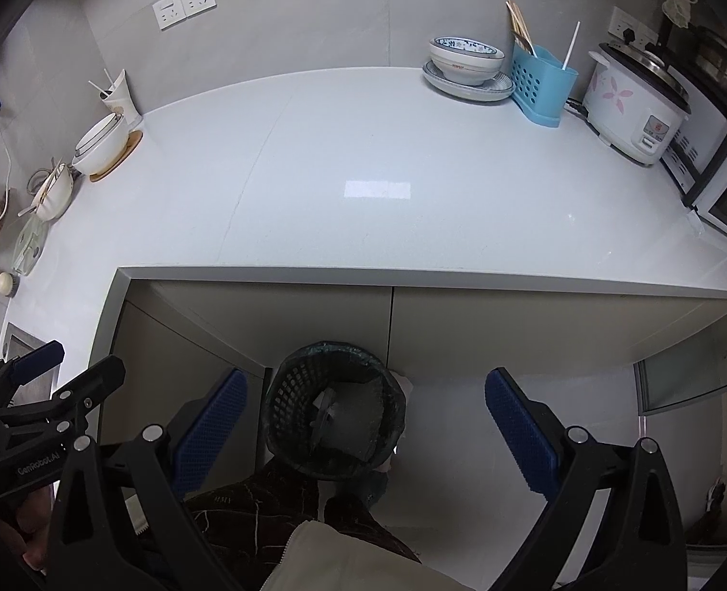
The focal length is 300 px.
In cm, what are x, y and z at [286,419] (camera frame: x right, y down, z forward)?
(-17.1, 27.5, 60.4)

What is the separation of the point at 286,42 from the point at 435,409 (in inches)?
46.61

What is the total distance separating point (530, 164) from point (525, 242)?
0.16 meters

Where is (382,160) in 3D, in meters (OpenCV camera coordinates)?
(0.026, -0.184, 0.373)

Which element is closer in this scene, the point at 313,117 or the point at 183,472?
the point at 183,472

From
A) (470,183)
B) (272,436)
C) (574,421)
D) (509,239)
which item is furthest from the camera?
(574,421)

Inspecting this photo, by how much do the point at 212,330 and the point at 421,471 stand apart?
32.53 inches

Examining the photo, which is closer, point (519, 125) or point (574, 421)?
point (519, 125)

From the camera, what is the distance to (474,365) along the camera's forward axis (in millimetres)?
733

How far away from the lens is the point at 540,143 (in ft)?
1.29

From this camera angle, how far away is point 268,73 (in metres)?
0.55

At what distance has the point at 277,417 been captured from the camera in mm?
568

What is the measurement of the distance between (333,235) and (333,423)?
53.7 centimetres

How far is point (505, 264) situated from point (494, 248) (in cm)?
2.2

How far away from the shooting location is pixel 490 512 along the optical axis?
0.81 metres

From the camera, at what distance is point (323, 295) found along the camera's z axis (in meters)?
0.41

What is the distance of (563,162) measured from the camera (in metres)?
0.37

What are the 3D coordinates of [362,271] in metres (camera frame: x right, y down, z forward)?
(-0.001, -0.025, 0.306)

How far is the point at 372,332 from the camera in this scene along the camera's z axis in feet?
1.80

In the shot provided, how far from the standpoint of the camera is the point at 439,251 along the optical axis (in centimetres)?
30.6

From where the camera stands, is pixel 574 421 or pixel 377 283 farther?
pixel 574 421

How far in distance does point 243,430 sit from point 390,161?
0.88m

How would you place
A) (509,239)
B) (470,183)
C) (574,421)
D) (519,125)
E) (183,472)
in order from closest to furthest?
(183,472) < (509,239) < (470,183) < (519,125) < (574,421)
